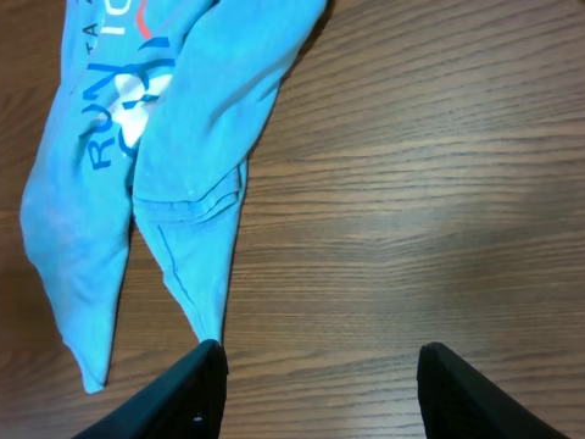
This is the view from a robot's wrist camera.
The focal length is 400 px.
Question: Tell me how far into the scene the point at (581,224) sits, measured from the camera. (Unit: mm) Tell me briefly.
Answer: 258 mm, roughly.

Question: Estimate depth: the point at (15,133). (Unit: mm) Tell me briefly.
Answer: Looks like 453 mm.

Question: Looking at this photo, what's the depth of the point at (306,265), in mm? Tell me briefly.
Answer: Roughly 335 mm.

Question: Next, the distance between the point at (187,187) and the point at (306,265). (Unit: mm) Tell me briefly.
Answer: It's about 122 mm.

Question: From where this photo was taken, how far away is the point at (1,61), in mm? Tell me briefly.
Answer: Estimated at 455 mm.

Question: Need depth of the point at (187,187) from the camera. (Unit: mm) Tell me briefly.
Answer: Maybe 346 mm.

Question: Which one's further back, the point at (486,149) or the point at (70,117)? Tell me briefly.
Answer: Farther: the point at (70,117)

